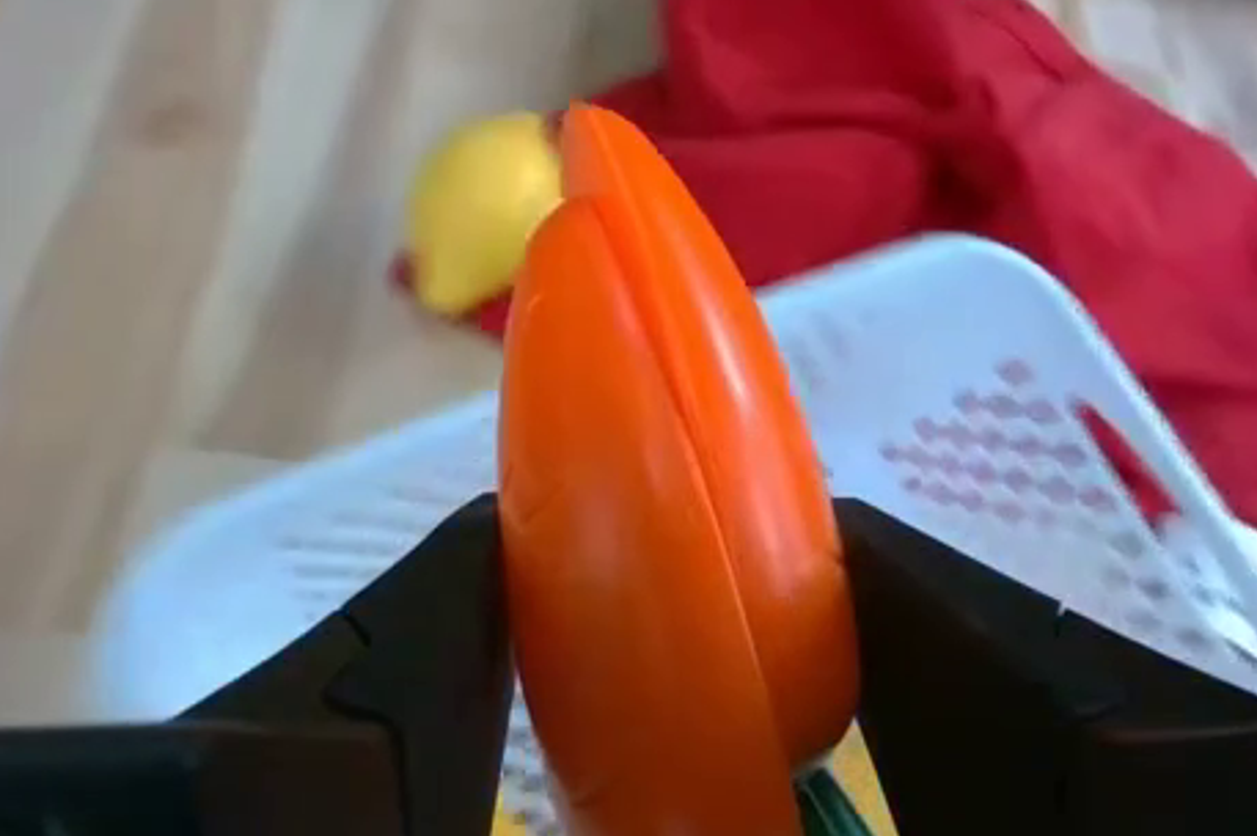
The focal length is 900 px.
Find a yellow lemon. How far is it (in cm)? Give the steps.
Position in the image: (488, 193)
Endpoints: (422, 298), (531, 113)
Size in pixels = sqrt((531 - 422)**2 + (298 - 113)**2) = 215 px
True size ~ 5.9 cm
Distance = focal length * true size / size in pixels = 900 * 5.9 / 215 = 24.7 cm
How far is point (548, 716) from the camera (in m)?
0.089
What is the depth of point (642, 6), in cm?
32.7
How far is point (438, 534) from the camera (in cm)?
9.5
